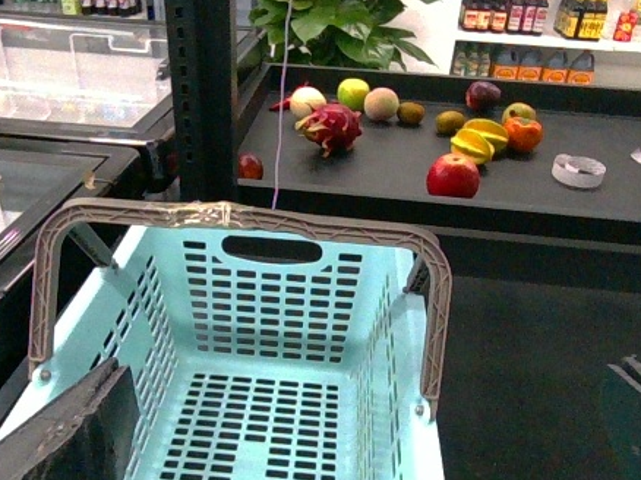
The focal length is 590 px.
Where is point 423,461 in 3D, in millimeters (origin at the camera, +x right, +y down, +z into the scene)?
(67, 143, 373)

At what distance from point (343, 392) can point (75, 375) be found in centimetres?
32.7

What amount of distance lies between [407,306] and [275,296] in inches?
7.75

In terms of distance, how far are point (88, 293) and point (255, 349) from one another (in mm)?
254

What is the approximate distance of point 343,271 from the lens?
63.7cm

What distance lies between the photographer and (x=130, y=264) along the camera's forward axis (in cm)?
55.5

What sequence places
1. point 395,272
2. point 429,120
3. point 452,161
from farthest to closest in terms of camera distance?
point 429,120, point 452,161, point 395,272

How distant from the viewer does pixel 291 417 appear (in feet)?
2.083

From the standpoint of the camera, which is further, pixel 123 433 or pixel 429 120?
pixel 429 120

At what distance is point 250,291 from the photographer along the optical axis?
0.651m

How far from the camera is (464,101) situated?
159.4 cm

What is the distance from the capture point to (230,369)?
689mm

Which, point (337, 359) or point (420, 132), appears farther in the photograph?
point (420, 132)

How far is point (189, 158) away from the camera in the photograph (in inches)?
34.56

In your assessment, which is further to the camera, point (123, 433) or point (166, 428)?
point (166, 428)

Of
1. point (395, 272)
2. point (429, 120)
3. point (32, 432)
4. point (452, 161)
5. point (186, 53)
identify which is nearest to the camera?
point (32, 432)

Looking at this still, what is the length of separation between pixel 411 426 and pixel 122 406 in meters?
0.335

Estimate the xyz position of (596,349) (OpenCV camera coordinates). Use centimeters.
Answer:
(36.3, 14.4, 76.8)

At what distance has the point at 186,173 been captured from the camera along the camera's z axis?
89.1 cm

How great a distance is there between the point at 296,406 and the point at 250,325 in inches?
4.14

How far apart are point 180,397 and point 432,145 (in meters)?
0.903

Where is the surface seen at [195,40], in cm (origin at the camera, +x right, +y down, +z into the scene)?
(-16.6, -26.5, 78.3)

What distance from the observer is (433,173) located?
3.631ft
